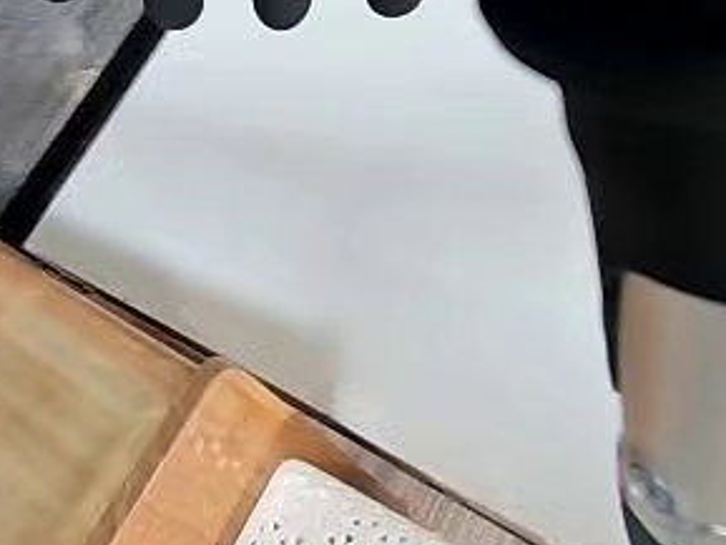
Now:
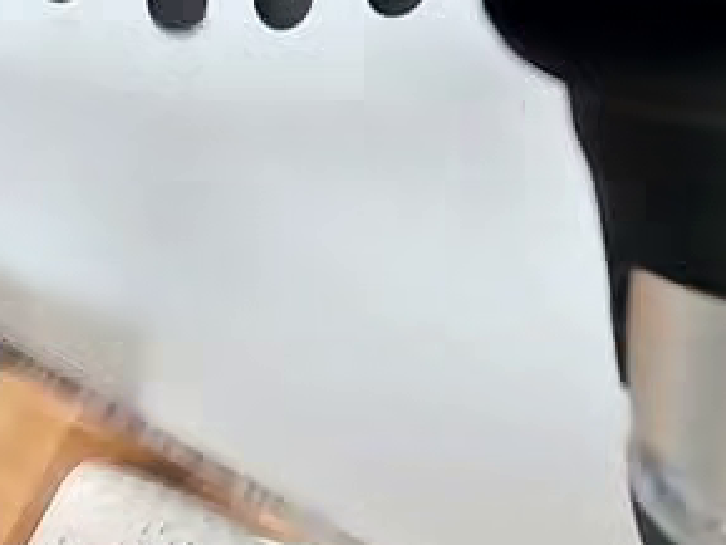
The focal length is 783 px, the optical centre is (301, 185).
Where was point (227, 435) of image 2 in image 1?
[412, 441]
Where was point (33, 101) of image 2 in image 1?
[217, 131]
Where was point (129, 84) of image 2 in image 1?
[304, 113]
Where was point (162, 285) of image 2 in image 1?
[342, 298]
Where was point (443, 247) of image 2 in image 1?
hidden
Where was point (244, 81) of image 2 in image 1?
[415, 108]
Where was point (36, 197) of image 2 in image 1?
[222, 217]
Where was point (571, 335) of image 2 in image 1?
out of view
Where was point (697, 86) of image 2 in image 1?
on the gripper
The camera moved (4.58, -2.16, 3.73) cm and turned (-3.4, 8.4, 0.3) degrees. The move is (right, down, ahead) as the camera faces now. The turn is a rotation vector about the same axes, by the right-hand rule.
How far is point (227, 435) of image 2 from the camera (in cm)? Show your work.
In image 1: (412, 441)
Lens distortion: small
Without the rotation = (412, 441) rotated by (3.4, -8.4, -0.3) degrees = (297, 388)
Shift in x = 297 - 227 = 70 px
Pixels from centre = 297 - 301 = -4 px
Depth = (focal length × move right - pixels from centre × move ahead) / shift = (783 × 4.58 - (-4) × 3.73) / 70 = (3586.14 - (-14.92)) / 70 = 3601.06 / 70 = 51.4 cm
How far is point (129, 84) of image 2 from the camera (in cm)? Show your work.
In image 1: (304, 113)
Lens distortion: small
Without the rotation = (304, 113) rotated by (3.4, -8.4, -0.3) degrees = (187, 65)
Shift in x = 187 - 129 = 58 px
Pixels from centre = 187 - 301 = -114 px
Depth = (focal length × move right - pixels from centre × move ahead) / shift = (783 × 4.58 - (-114) × 3.73) / 58 = (3586.14 - (-425.22)) / 58 = 4011.36 / 58 = 69.2 cm
